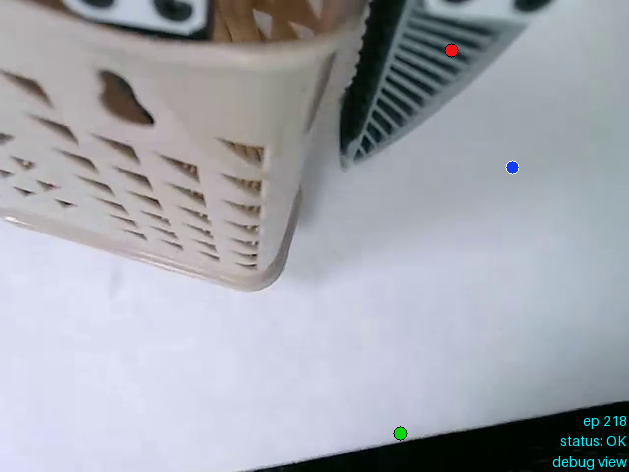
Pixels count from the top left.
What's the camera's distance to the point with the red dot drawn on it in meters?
approximately 0.087 meters
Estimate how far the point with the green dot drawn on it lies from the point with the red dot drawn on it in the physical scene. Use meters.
approximately 0.218 meters
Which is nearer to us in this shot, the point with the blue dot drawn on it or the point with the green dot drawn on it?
the point with the blue dot drawn on it
